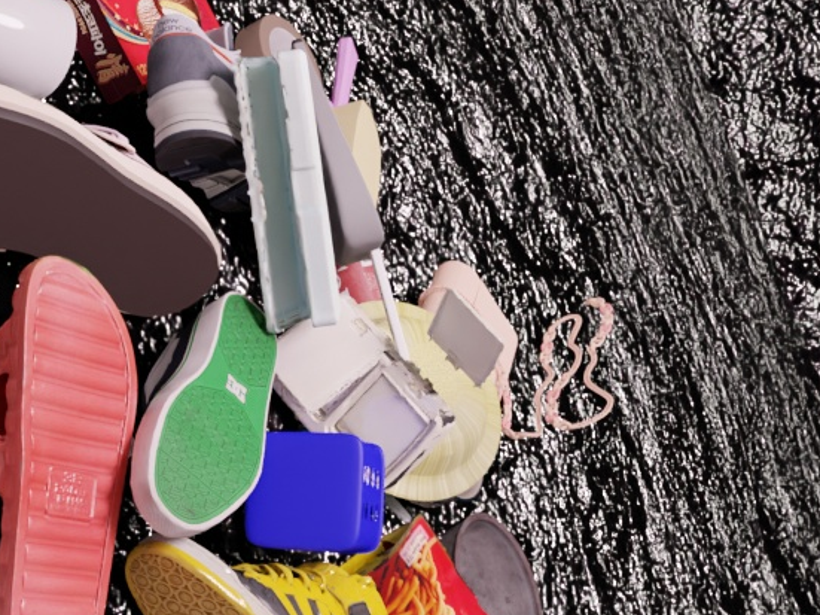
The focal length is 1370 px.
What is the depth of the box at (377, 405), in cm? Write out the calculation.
Edges: (307, 322), (451, 500)
Real span parallel to the image plane ~ 17.5 cm
Span in pixels = sqrt((451 - 307)**2 + (500 - 322)**2) = 229 px
Depth = focal length * real span / span in pixels = 1370 * 17.5 / 229 = 104.7 cm
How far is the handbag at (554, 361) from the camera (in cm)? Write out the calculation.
Edges: (420, 303), (612, 305)
Real span parallel to the image plane ~ 18.4 cm
Span in pixels = sqrt((612 - 420)**2 + (305 - 303)**2) = 192 px
Depth = focal length * real span / span in pixels = 1370 * 18.4 / 192 = 131.3 cm
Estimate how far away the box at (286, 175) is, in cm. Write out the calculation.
Edges: (277, 54), (312, 324)
Real span parallel to the image plane ~ 19.8 cm
Span in pixels = sqrt((312 - 277)**2 + (324 - 54)**2) = 272 px
Depth = focal length * real span / span in pixels = 1370 * 19.8 / 272 = 99.7 cm
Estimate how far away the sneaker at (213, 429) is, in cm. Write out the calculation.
Edges: (222, 294), (190, 537)
Real span parallel to the image plane ~ 16.5 cm
Span in pixels = sqrt((222 - 190)**2 + (537 - 294)**2) = 245 px
Depth = focal length * real span / span in pixels = 1370 * 16.5 / 245 = 92.3 cm
